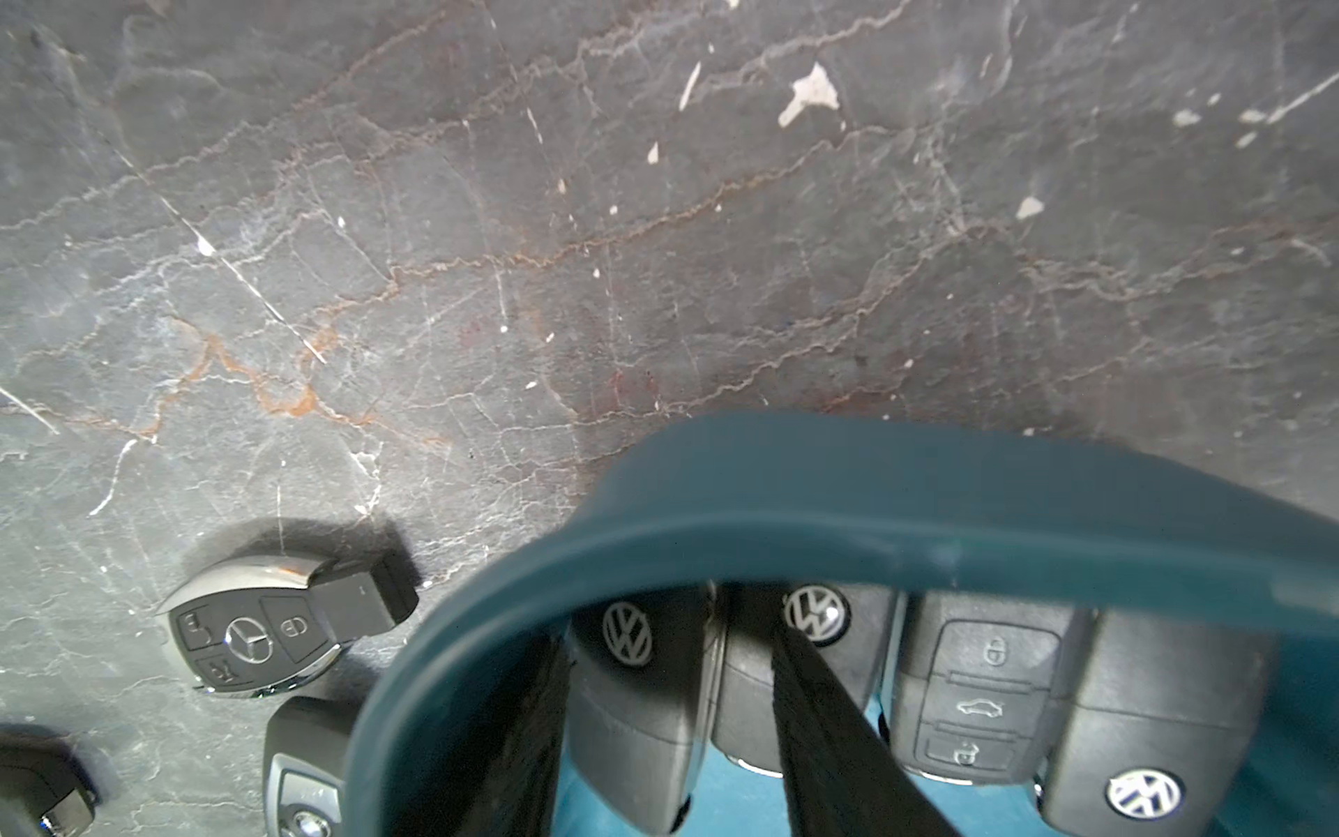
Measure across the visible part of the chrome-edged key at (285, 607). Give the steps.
Physical size ≈ 3.3 cm
Endpoints: (275, 555), (302, 684)
Size in pixels = √((302 − 275)² + (684 − 555)²) = 132 px
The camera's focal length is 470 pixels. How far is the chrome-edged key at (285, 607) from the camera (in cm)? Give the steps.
Distance = focal length × physical size / size in pixels = 470 × 3.3 / 132 = 11.8 cm
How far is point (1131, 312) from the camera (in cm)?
9.0
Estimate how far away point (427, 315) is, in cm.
10.7
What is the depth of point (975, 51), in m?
0.082
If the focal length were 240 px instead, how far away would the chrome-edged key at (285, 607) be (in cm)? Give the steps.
Distance = focal length × physical size / size in pixels = 240 × 3.3 / 132 = 6.0 cm
